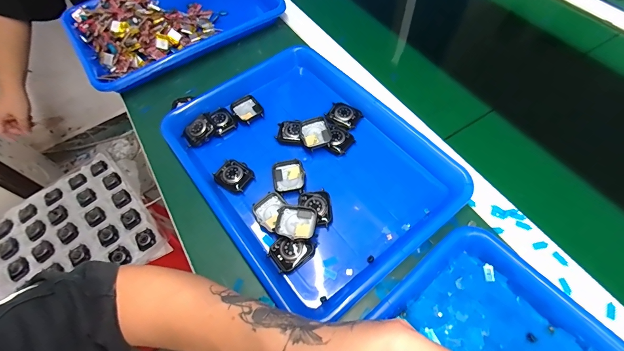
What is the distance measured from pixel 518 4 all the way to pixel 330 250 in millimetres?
716

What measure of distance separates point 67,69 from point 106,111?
211mm

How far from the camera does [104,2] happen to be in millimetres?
513

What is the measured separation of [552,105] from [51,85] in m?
1.693

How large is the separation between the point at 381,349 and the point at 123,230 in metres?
0.661

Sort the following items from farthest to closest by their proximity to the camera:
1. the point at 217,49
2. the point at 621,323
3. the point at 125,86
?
the point at 217,49
the point at 125,86
the point at 621,323

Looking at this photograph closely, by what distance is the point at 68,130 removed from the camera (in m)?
1.229

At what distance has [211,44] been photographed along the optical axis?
0.486m

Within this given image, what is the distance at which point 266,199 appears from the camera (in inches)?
14.15

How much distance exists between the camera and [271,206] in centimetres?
36.0

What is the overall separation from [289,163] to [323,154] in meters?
0.047

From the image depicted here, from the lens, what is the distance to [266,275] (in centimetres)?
32.2

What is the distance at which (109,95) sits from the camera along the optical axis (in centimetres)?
122.0

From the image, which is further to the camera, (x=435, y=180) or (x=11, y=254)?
(x=11, y=254)

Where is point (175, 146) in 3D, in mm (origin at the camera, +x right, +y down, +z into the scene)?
(-180, -38, 404)

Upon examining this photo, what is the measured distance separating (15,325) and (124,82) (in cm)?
32.8

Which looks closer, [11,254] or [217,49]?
[217,49]

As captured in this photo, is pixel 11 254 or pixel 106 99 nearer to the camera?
pixel 11 254

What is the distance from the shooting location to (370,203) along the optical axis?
0.364 meters

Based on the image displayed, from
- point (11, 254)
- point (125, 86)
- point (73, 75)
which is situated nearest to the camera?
point (125, 86)

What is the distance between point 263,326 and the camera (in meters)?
0.228

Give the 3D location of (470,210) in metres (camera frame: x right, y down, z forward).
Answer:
(0.182, 0.040, 0.352)

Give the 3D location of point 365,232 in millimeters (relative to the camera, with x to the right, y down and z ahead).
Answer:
(60, 64, 343)
